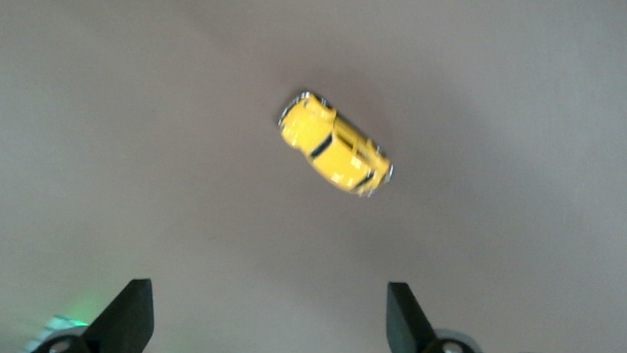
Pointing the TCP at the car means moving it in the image up.
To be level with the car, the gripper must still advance 6.9 inches.
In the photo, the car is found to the right of the gripper.
